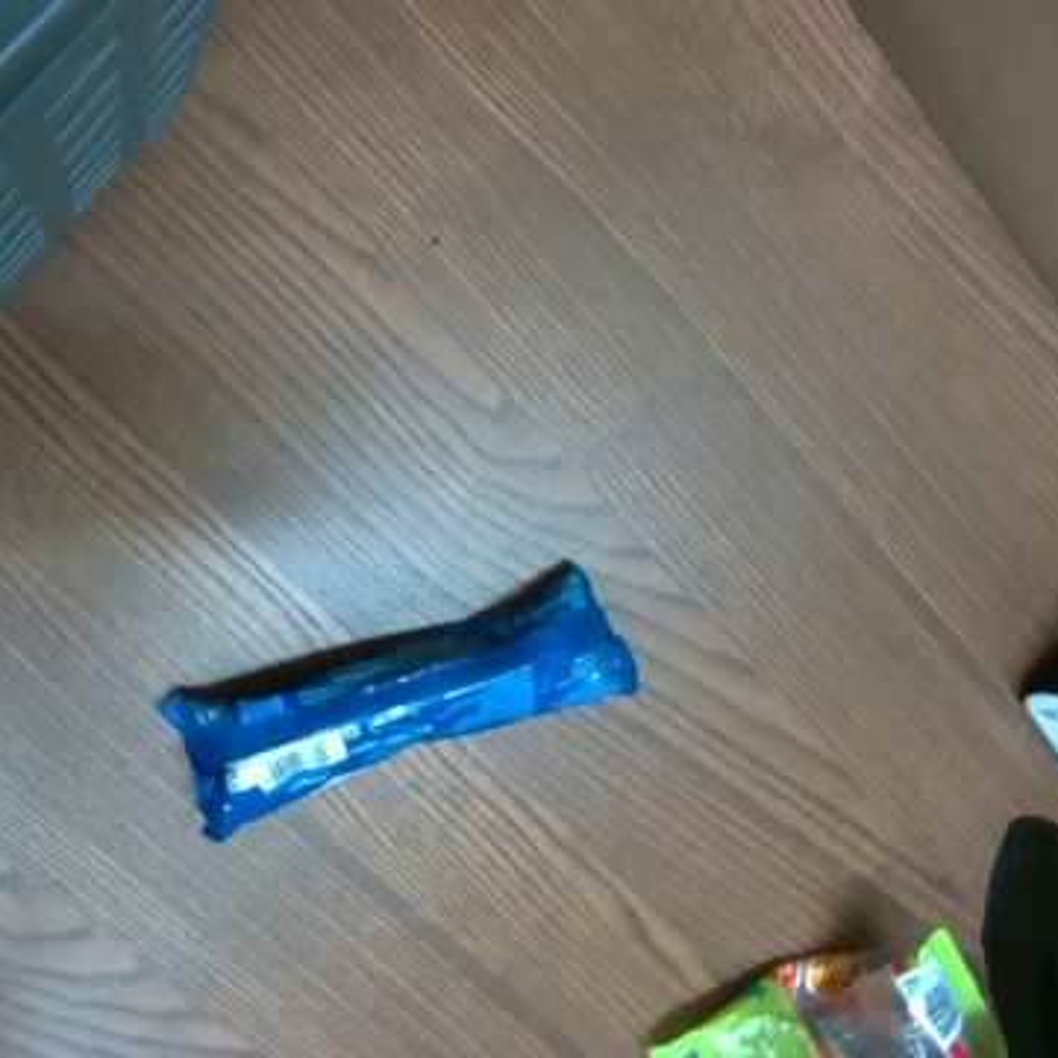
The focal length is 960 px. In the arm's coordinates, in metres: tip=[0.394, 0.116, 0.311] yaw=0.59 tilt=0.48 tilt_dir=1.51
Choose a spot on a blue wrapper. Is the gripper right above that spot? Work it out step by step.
Blue wrapper: at (504, 665)
Going straight down, the gripper lands at: (242, 549)
Offset right in the image ≈ 0.103 m
Offset up in the image ≈ -0.047 m
Image right, in the arm's axes = (cos(yaw), sin(yaw)) = (cos(0.59), sin(0.59)) = (0.831, 0.556)
Image up, in the arm's axes = (-sin(yaw), cos(yaw)) = (-0.556, 0.831)
Move = offset right * image right + offset up * image up = 0.103 * (0.831, 0.556) + (-0.047) * (-0.556, 0.831) = (0.112, 0.018) m
Target = tip + move = (0.394, 0.116) + (0.112, 0.018) = (0.506, 0.134) m
Distance to move = sqrt(0.112^2 + 0.018^2) = 0.113 m
Lined up (within 0.02 m)? 0.113 >= 0.02, so no
